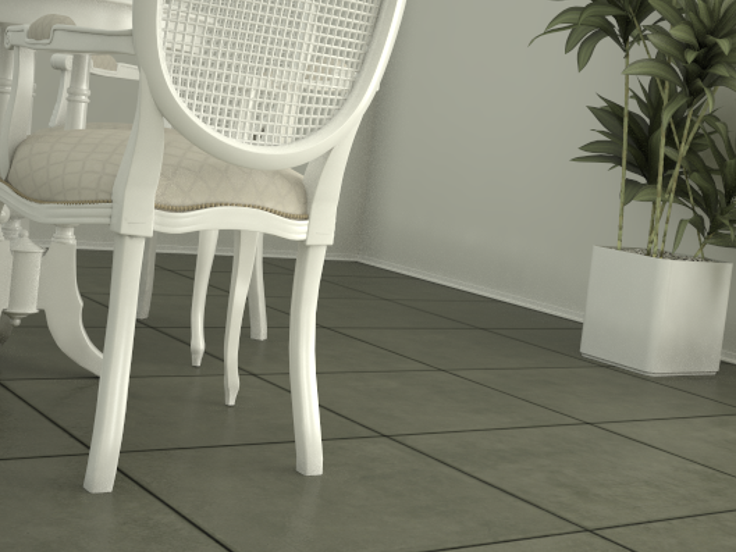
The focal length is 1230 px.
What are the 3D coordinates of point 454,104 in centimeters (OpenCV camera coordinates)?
(38, -76, 543)

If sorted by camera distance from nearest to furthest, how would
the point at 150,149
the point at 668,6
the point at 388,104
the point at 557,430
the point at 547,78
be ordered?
the point at 150,149
the point at 557,430
the point at 668,6
the point at 547,78
the point at 388,104

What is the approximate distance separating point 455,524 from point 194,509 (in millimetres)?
420

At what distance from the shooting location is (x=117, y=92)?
206 inches

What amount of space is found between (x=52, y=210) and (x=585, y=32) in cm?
250

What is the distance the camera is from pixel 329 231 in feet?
7.20

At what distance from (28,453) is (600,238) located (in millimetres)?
2892

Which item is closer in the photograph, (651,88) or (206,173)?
(206,173)

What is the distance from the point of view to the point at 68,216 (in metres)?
2.05

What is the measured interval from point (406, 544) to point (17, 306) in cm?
121

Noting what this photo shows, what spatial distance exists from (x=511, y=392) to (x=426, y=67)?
9.05ft

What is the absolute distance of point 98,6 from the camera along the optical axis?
242 cm

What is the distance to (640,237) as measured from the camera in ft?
14.6

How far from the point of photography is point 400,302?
4669 millimetres

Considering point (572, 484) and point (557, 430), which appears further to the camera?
point (557, 430)

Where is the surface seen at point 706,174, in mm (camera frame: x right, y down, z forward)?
(1061, -318, 3780)

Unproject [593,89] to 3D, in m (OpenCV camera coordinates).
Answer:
(0.87, -0.72, 4.69)

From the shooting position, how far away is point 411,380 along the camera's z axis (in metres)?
3.19

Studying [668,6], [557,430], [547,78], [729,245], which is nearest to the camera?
[557,430]

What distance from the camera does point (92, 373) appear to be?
113 inches

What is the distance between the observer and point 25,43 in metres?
2.13

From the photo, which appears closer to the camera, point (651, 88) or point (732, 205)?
point (732, 205)

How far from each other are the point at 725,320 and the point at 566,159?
3.34 ft
